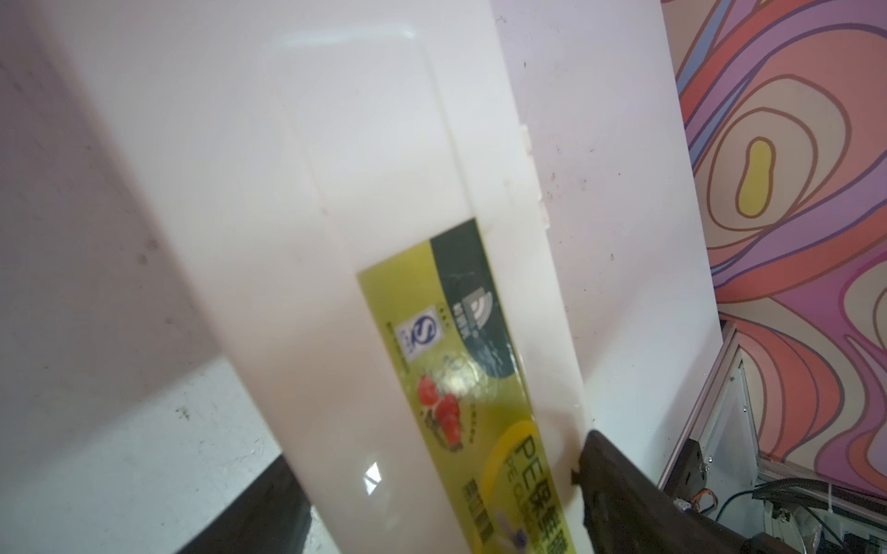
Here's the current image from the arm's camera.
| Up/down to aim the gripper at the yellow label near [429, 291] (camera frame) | Up. |
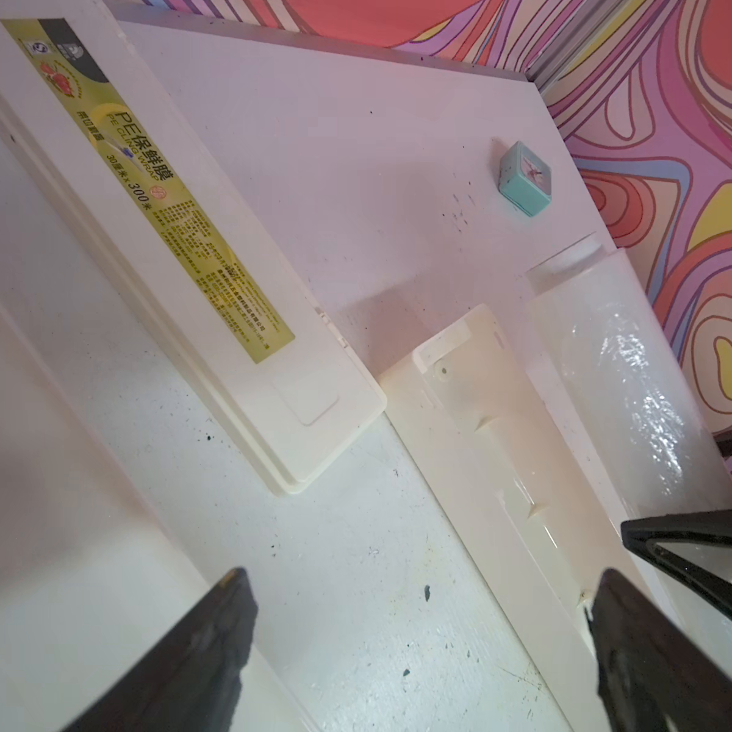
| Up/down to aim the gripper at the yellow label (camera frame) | Up. |
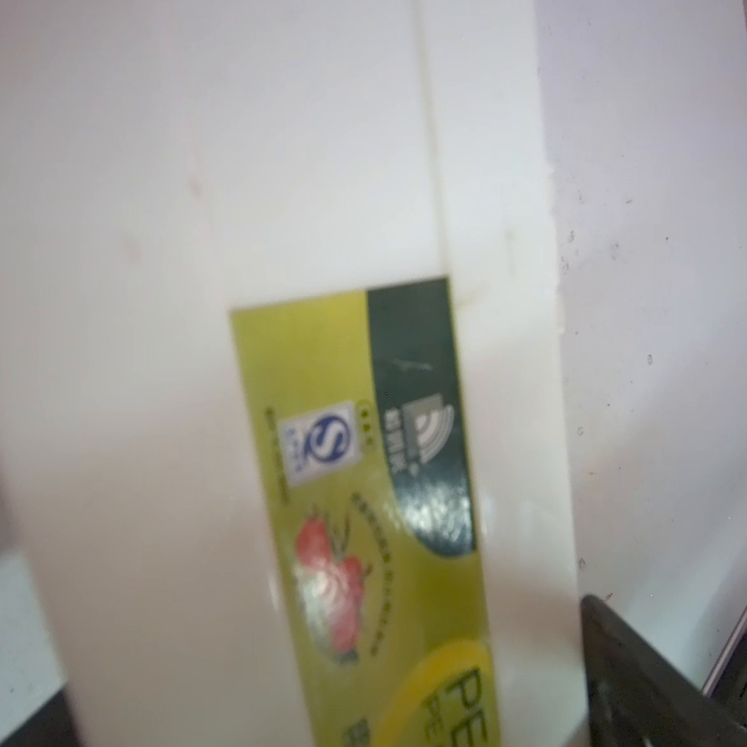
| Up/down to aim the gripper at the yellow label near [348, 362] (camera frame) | Up. |
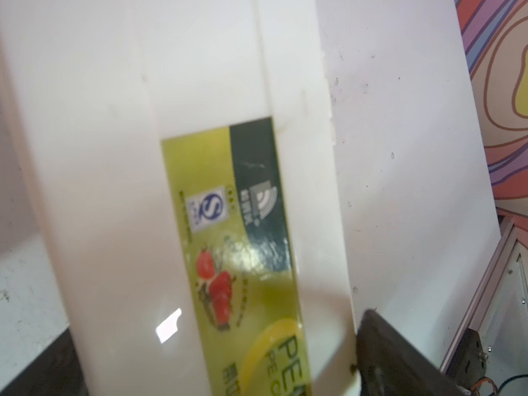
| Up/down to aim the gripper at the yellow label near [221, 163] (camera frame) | Up. |
